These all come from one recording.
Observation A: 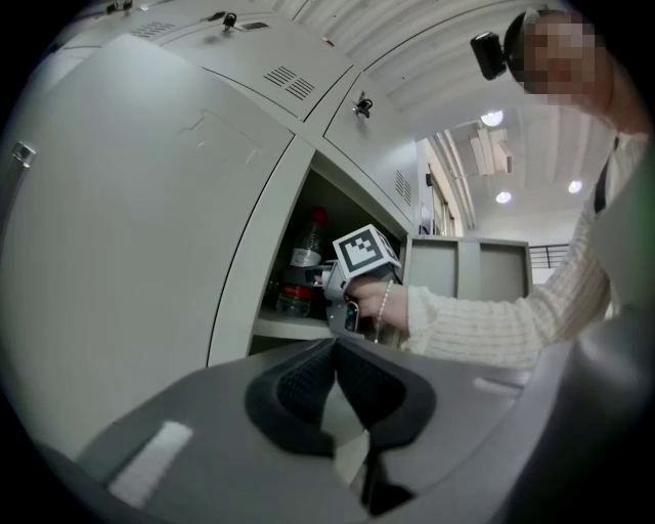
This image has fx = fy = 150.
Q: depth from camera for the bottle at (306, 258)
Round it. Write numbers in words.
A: Twenty-eight centimetres
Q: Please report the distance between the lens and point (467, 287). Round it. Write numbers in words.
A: Twenty-one centimetres
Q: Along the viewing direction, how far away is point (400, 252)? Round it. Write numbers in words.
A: Thirty-one centimetres
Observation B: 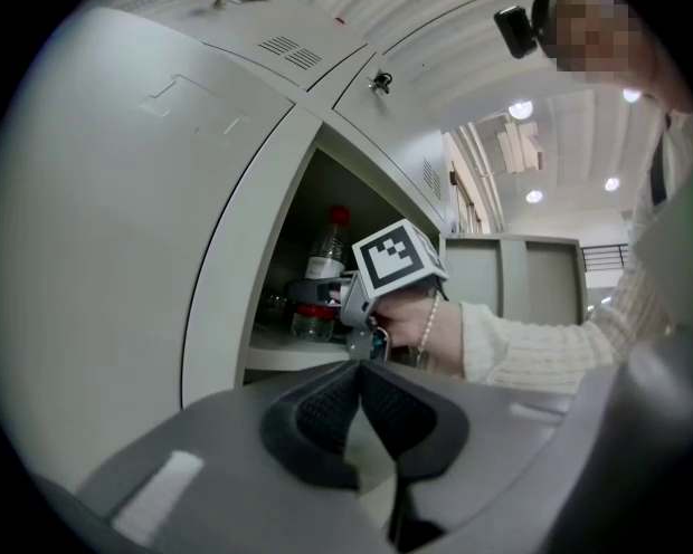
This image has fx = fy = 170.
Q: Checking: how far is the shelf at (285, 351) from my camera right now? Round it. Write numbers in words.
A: Fifteen centimetres
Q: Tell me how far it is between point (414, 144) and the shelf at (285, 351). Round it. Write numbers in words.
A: Thirty-five centimetres
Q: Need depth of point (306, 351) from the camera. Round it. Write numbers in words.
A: Seventeen centimetres
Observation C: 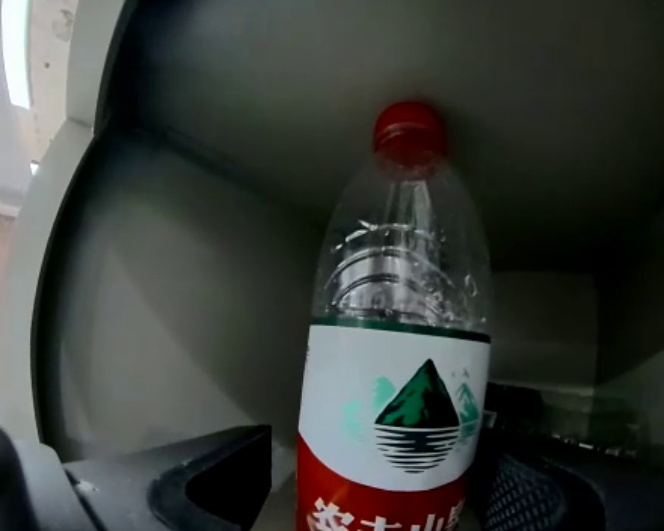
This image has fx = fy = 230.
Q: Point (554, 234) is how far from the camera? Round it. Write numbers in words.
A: Fifteen centimetres
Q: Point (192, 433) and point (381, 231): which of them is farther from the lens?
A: Point (192, 433)
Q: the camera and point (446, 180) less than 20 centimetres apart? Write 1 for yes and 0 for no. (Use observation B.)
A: 0
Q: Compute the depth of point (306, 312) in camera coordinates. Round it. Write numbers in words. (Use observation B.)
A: Twenty-three centimetres
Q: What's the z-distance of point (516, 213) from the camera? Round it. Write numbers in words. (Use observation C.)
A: Fifteen centimetres
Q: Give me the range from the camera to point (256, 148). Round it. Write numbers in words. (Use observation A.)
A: Twelve centimetres
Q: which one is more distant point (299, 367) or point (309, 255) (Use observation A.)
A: Point (309, 255)
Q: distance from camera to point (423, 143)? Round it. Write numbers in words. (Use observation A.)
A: Two hundred twenty-two centimetres
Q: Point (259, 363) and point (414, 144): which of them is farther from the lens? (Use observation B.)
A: Point (414, 144)
